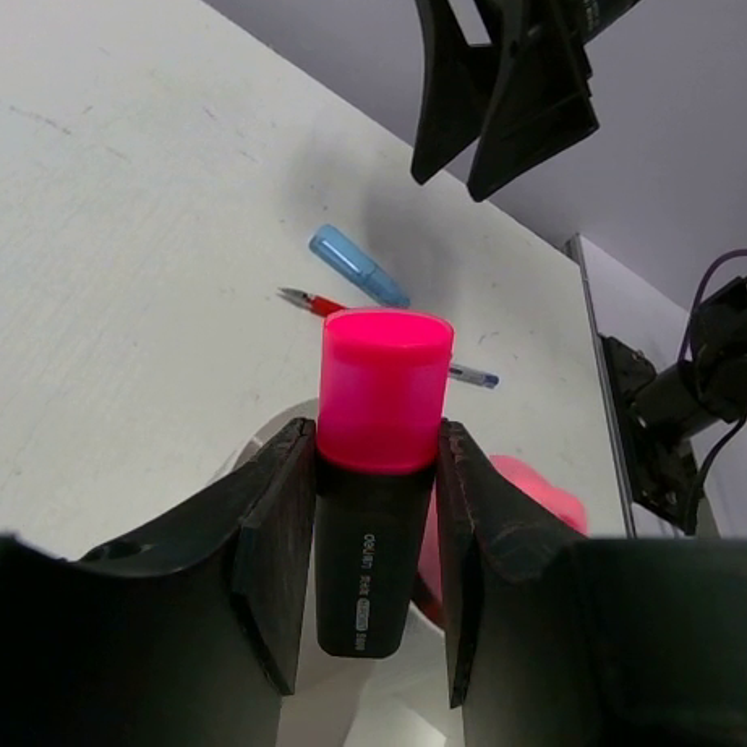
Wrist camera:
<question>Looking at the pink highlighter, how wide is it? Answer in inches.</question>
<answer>1.0 inches</answer>
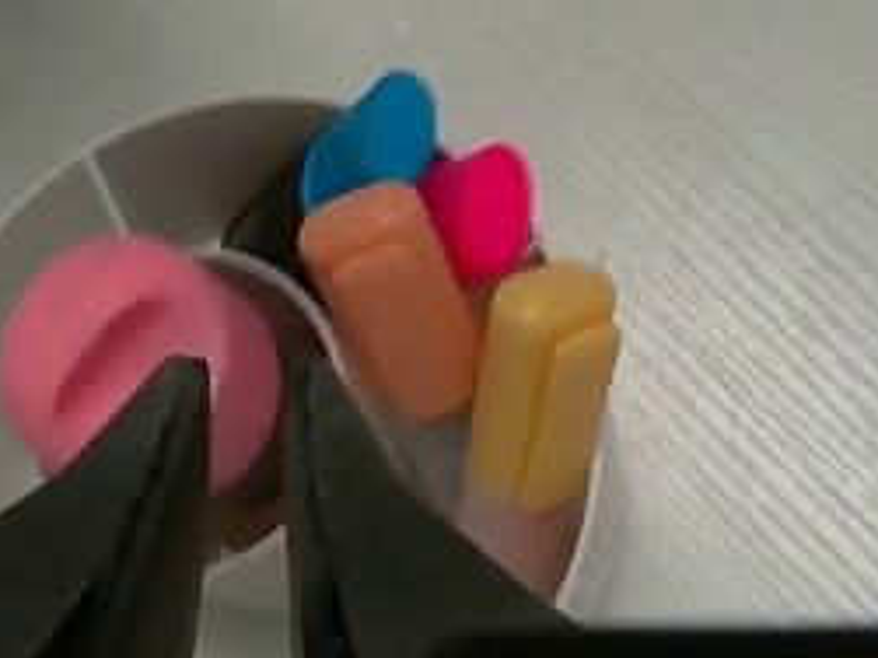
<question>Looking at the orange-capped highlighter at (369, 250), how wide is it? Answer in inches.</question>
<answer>0.9 inches</answer>
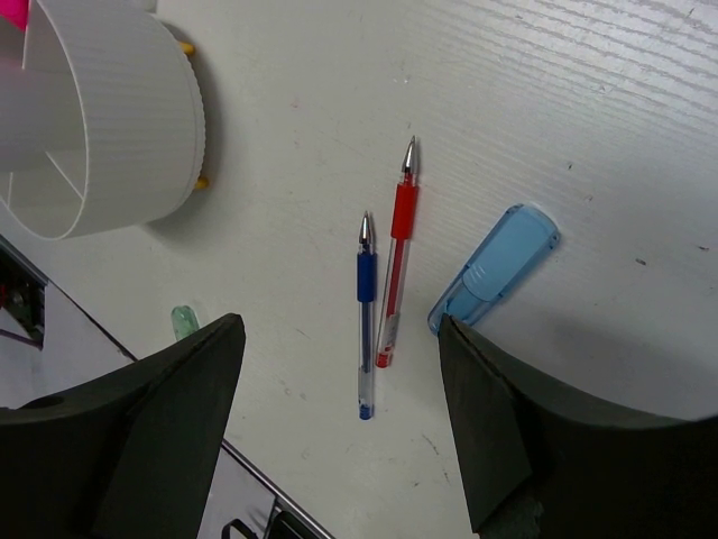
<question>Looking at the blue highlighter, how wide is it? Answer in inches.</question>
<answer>1.0 inches</answer>
